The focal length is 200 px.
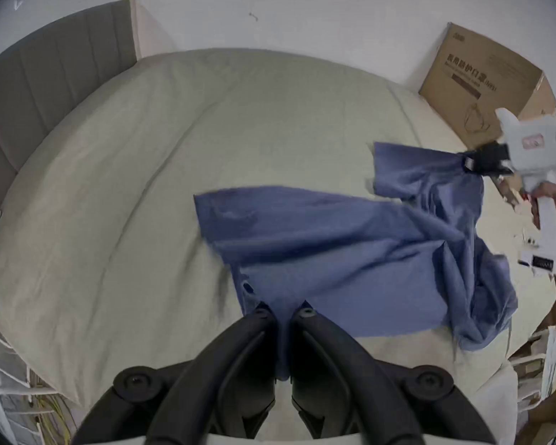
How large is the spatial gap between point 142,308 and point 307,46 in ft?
3.54

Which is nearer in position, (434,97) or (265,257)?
(265,257)

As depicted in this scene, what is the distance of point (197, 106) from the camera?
0.36 meters

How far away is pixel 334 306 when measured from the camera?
18.5 centimetres

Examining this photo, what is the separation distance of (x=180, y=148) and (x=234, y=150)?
88 millimetres

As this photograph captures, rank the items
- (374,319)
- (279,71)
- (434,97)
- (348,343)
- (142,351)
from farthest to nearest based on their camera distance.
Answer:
(434,97) → (279,71) → (374,319) → (142,351) → (348,343)

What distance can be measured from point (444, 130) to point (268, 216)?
791mm

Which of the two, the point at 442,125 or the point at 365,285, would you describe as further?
the point at 442,125

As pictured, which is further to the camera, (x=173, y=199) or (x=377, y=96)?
(x=377, y=96)

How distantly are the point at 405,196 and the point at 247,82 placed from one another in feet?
1.52

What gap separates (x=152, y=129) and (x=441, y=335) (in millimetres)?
560

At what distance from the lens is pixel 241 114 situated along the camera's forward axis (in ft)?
1.15

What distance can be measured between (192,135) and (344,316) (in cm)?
34.2

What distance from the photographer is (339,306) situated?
0.19 m

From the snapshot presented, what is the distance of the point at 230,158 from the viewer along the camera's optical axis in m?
0.28

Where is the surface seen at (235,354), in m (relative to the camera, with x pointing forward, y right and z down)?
(0.064, -0.016, 0.049)

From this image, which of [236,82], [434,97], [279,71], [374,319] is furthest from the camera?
[434,97]

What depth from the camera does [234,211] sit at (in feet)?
0.75

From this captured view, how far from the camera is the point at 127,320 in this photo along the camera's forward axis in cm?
15.3

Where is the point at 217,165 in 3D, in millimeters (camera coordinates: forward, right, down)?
(272, -86, -80)

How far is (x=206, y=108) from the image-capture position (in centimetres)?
35.4

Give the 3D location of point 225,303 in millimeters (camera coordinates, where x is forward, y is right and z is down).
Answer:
(182, -51, 78)

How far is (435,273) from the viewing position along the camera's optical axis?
0.20m
